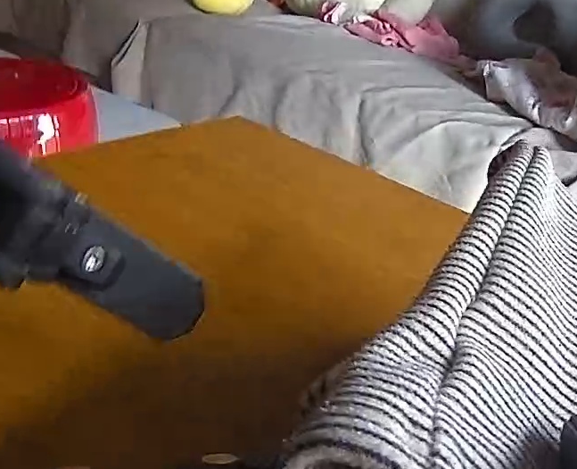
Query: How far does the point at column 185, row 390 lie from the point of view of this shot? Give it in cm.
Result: ~24.7 centimeters
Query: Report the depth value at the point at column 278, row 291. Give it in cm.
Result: ~32.4 centimeters
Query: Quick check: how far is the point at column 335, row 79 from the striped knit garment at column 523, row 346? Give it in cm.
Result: ~115.5 centimeters
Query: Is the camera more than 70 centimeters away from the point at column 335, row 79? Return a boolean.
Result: true
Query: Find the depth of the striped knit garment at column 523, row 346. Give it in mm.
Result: ~138 millimeters
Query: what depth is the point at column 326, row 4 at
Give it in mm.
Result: ~1679 millimeters
